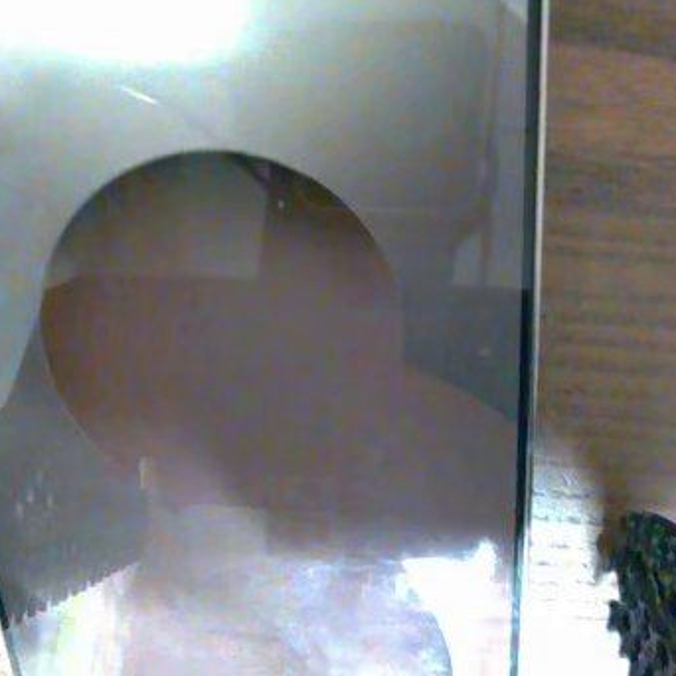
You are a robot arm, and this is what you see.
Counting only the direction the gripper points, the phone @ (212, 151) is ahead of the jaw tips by 0.4 in.
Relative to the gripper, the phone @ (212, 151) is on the left.
